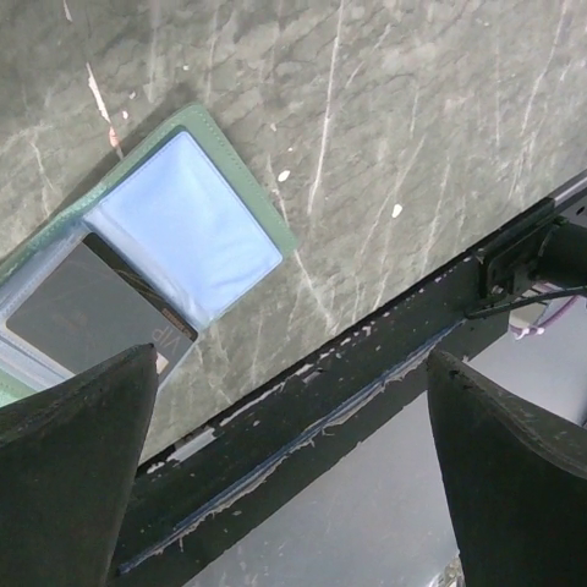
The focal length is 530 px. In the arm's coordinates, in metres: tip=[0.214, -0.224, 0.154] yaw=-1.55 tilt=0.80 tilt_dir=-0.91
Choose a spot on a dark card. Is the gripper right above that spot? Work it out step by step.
Dark card: at (94, 311)
Spot straight below the gripper: (113, 236)
Gap right in the picture ≈ -0.016 m
Gap up in the picture ≈ -0.032 m
Picture right, in the arm's axes = (cos(yaw), sin(yaw)) = (cos(-1.55), sin(-1.55)) = (0.021, -1.000)
Picture up, in the arm's axes = (-sin(yaw), cos(yaw)) = (1.000, 0.021)
Move = gap right × picture right + gap up × picture up = -0.016 × (0.021, -1.000) + (-0.032) × (1.000, 0.021) = (-0.032, 0.015) m
New position = tip + move = (0.214, -0.224) + (-0.032, 0.015) = (0.182, -0.209) m
Length of the move = √((-0.032)² + 0.015²) = 0.035 m
Lined up (within 0.02 m)? 0.035 ≥ 0.02, so no
